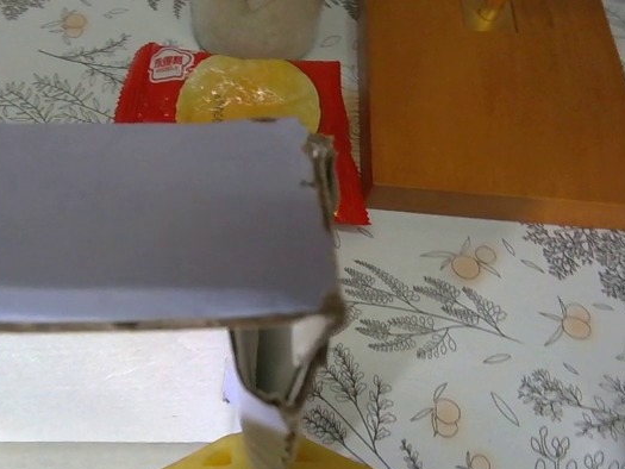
In image terms, which way, left or right, should the gripper shift to go from the red snack packet @ <173, 86> over to the wooden block @ <501, 124>? Answer in JSON. -> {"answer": "right"}
Pushing the red snack packet @ <173, 86> rightward: does that bring it nearer the image centre? Answer in JSON. -> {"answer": "yes"}
